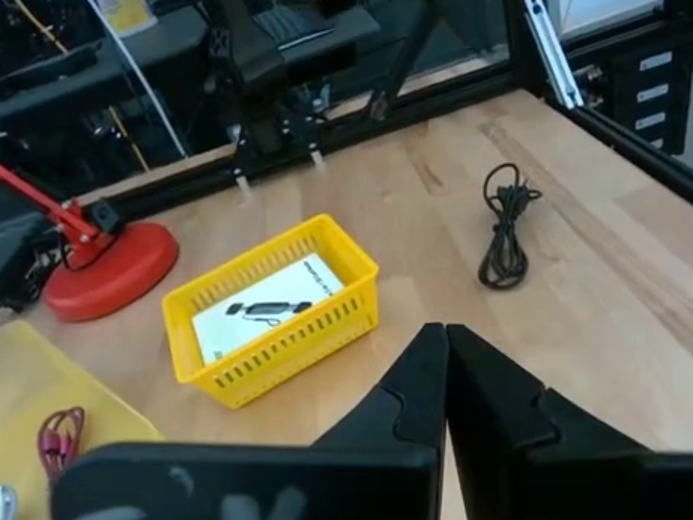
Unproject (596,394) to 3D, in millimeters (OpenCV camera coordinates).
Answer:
(149, 80, 277)

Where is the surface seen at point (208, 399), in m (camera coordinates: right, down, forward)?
(-0.105, 0.106, 0.379)

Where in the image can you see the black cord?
[504,242]

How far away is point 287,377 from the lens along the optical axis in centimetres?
36.2

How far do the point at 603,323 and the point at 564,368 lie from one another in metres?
0.046

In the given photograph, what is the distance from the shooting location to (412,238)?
0.462m

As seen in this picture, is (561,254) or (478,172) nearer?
(561,254)

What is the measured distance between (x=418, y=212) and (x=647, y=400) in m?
0.280

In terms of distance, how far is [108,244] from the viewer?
0.578 meters

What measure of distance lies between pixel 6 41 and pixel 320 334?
2.714 m

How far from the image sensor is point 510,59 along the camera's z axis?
0.649 meters

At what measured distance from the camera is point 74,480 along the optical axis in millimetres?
37

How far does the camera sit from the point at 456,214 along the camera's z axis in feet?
1.539

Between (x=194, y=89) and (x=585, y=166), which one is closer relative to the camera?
(x=585, y=166)

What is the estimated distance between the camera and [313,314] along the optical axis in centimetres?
34.0

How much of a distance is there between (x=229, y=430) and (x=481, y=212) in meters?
0.290

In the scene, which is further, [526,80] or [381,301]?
[526,80]

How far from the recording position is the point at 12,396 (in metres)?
0.440
